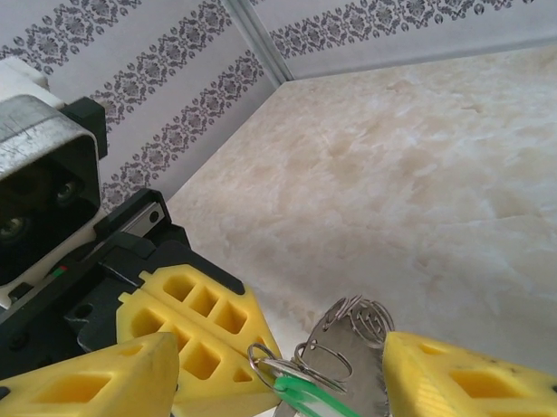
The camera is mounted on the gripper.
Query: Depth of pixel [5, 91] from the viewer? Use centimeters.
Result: ~10.3 cm.
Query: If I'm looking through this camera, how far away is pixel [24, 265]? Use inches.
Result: ~4.4 in.
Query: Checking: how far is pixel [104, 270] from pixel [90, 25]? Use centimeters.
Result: ~69.4 cm.
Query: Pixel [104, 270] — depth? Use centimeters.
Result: ~13.7 cm.
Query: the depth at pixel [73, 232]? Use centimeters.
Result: ~12.4 cm.
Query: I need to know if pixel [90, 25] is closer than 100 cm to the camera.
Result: Yes.
